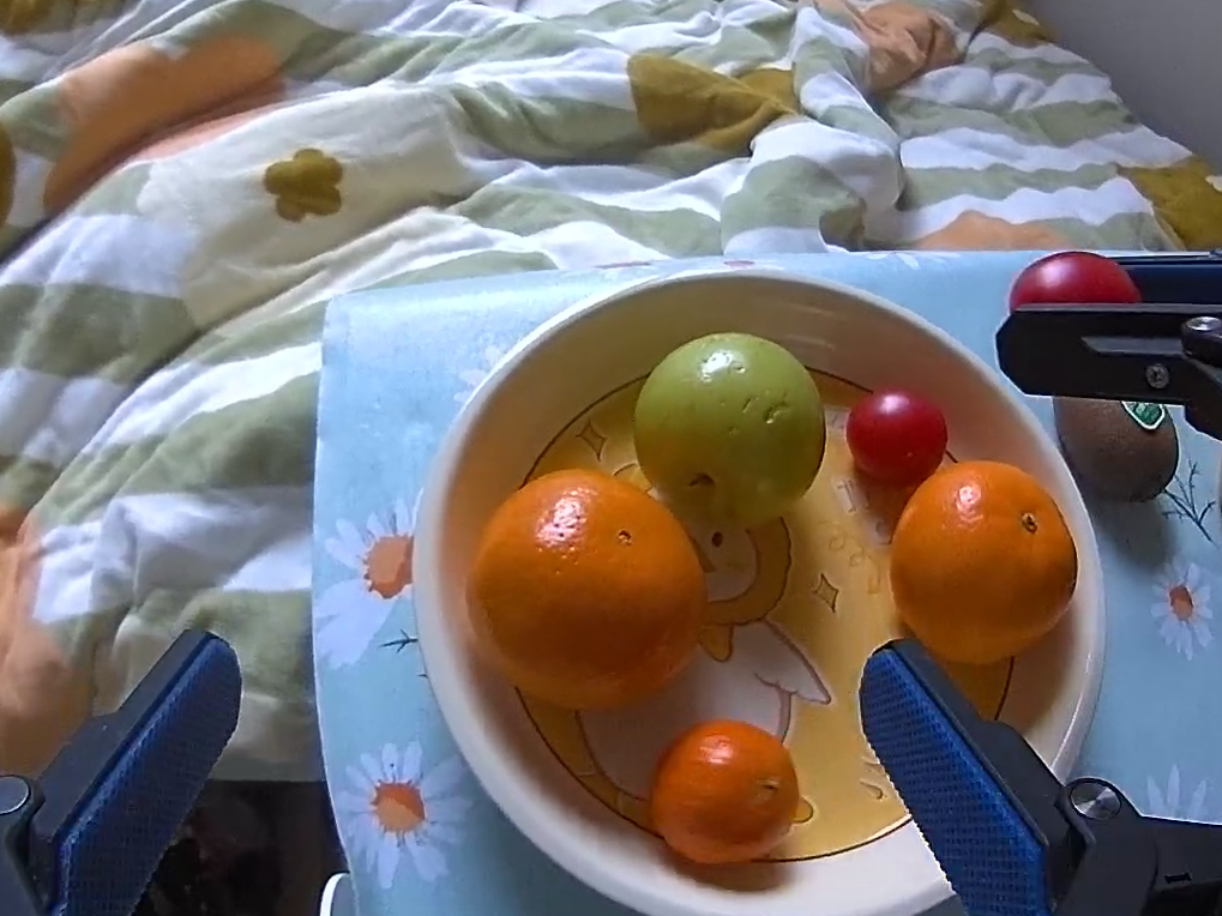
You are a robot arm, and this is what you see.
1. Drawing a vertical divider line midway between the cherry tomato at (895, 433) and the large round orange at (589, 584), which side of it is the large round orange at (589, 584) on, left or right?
left
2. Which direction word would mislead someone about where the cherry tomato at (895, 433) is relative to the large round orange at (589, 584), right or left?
left
